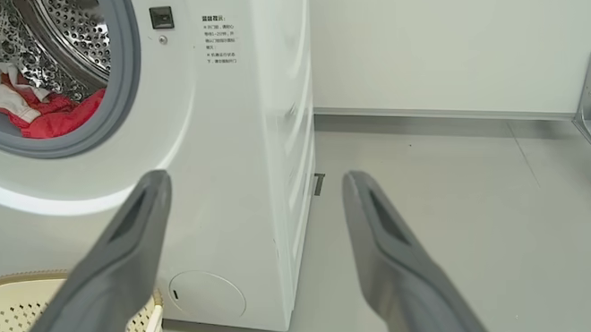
Q1. Point x=585, y=318 — depth, in centimeters?
A1. 68.7 centimetres

Q2. Depth estimate for the clothes seen at x=47, y=107, please. In centimeters, please.
A2. 57.2 centimetres

Q3. Which of these is closer to the viewer: point x=278, y=193 or point x=260, y=305?
A3. Point x=278, y=193

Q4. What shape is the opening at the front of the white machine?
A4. Round

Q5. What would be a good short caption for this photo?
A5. Gripper beside a front-loading washing machine

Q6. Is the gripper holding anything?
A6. No, its jaws are open and there is nothing between them that it is holding.

